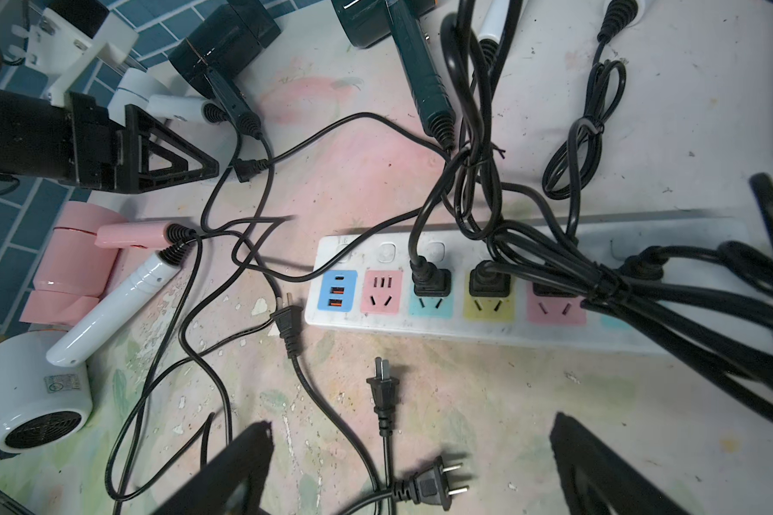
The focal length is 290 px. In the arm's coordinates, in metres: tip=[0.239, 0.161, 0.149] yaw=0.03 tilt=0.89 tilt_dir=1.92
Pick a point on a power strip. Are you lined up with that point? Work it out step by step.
Power strip: pixel (480, 331)
Where the gripper would land if lowered straight down: (473, 406)
Error right in the picture ~ 0.012 m
Error up in the picture ~ 0.047 m
Picture right, in the arm's axes = (cos(yaw), sin(yaw)) = (cos(0.03), sin(0.03)) = (1.000, 0.030)
Picture up, in the arm's axes = (-sin(yaw), cos(yaw)) = (-0.030, 1.000)
Move = error right * picture right + error up * picture up = 0.012 * (1.000, 0.030) + 0.047 * (-0.030, 1.000) = (0.011, 0.047) m
Target = tip + move = (0.239, 0.161) + (0.011, 0.047) = (0.250, 0.208) m
Distance to move = sqrt(0.011**2 + 0.047**2) = 0.048 m
Lined up (within 0.02 m)? 0.048 >= 0.02, so no
